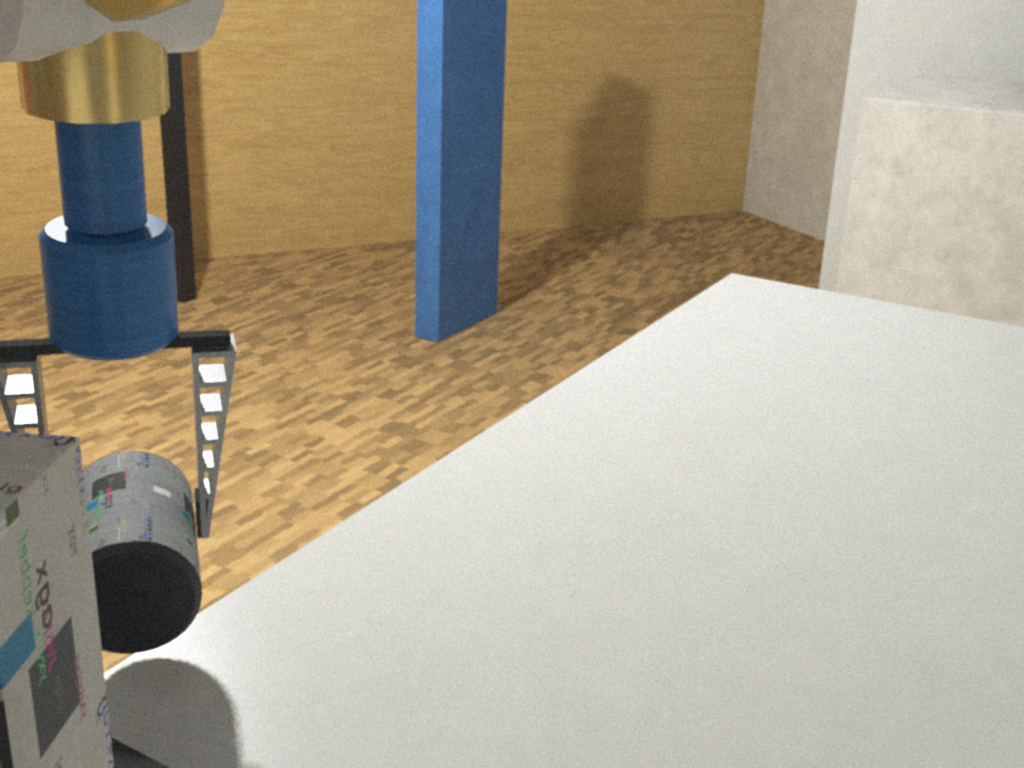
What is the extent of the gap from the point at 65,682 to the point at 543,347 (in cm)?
280.9

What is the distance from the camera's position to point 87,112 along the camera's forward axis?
0.56 m

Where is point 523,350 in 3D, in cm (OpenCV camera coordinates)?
(2.9, -8.6, 309.9)

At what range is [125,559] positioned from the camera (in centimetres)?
64.5

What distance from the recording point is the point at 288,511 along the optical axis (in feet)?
7.36

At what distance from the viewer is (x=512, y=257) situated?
12.828 feet

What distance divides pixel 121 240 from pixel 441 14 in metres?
2.36

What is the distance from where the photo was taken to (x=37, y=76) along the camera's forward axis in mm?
560

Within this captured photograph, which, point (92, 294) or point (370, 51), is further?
point (370, 51)

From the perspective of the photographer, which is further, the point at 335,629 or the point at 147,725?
the point at 335,629

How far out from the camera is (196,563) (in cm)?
67.4

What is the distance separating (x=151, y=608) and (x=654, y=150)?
3.90 m

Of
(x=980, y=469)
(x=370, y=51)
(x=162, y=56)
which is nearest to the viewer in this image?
(x=162, y=56)

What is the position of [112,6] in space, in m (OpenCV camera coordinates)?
(-0.174, -0.165, 0.528)

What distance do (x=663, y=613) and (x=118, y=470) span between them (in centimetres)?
35.6

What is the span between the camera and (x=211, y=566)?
2.05 m

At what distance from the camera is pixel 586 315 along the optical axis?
133.18 inches
